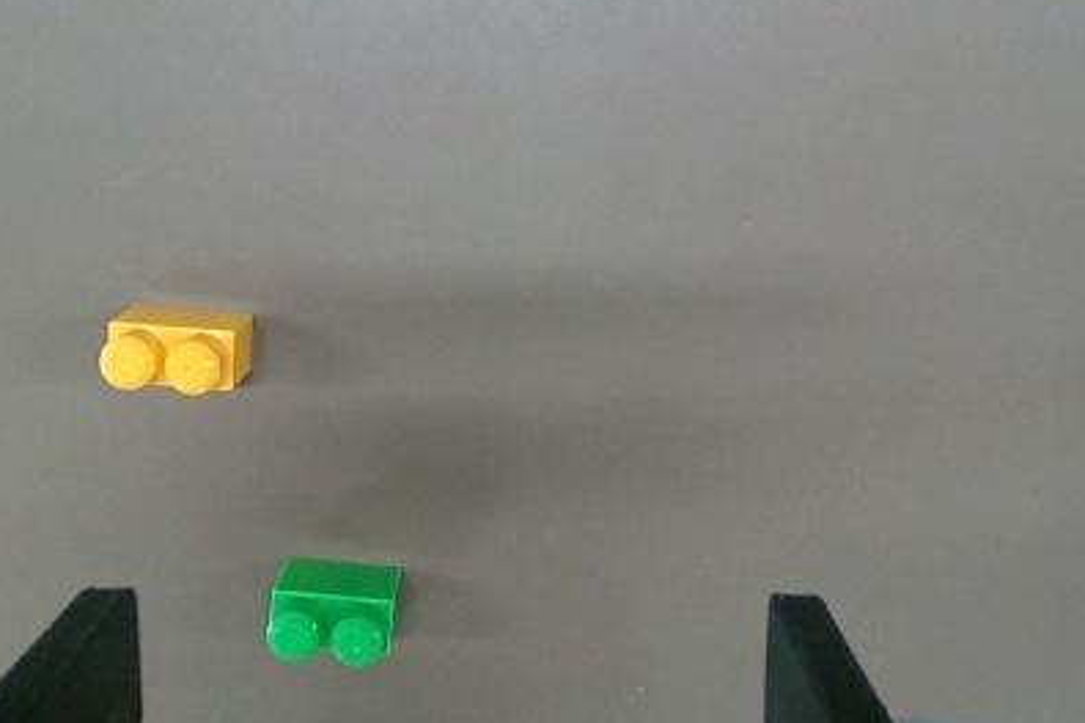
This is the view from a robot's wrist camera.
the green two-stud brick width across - 6.3 centimetres.
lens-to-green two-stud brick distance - 54.3 centimetres.
